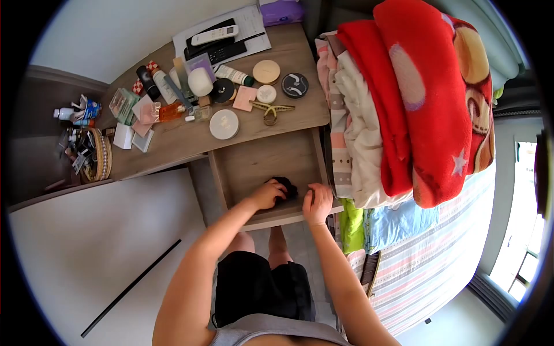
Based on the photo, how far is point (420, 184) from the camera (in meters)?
0.269

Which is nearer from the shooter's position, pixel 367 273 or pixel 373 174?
pixel 373 174

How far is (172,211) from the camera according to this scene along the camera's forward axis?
2.891ft

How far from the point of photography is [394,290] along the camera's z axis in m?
0.787

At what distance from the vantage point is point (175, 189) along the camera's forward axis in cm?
93.0

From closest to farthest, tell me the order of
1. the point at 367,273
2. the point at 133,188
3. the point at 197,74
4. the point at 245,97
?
the point at 197,74 → the point at 245,97 → the point at 133,188 → the point at 367,273

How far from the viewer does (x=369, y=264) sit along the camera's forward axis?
73.6cm

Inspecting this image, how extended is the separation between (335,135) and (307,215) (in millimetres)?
230

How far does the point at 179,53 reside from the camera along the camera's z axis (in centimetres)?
41.4

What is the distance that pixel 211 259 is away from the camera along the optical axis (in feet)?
1.054

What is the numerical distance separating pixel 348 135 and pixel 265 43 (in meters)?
0.349

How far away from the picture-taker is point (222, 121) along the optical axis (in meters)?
0.420

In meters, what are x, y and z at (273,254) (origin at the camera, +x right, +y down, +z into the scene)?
(-0.018, 0.401, 0.829)

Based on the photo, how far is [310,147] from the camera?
596 mm

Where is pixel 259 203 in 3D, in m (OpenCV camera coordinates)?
(-0.050, 0.084, 0.507)

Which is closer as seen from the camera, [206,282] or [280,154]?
[206,282]

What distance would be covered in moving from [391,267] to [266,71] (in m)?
1.132

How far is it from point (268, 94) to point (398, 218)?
68.1cm

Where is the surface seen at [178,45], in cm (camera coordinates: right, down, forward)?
(-32.5, -42.9, 40.3)

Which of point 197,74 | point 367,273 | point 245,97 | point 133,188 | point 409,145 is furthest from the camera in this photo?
point 367,273

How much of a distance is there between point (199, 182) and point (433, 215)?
1.515 m

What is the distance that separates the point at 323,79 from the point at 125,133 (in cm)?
63.9

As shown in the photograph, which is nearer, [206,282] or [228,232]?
[206,282]
